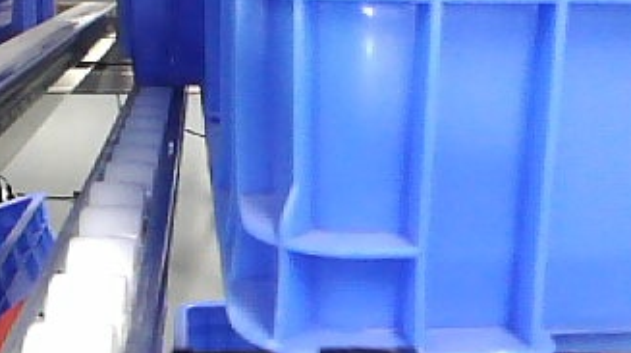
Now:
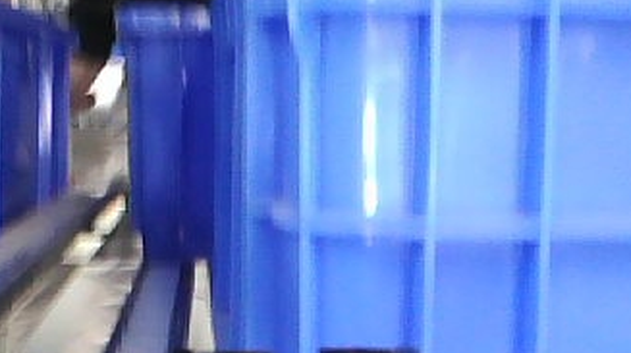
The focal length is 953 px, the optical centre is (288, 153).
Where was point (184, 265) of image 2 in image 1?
[176, 88]
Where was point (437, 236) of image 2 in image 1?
out of view
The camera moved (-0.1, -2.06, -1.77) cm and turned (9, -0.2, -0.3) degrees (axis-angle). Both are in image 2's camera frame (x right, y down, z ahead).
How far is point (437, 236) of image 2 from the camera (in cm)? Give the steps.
Same point in image 1: out of view, so can't triangulate
Depth ≈ 23.3 cm
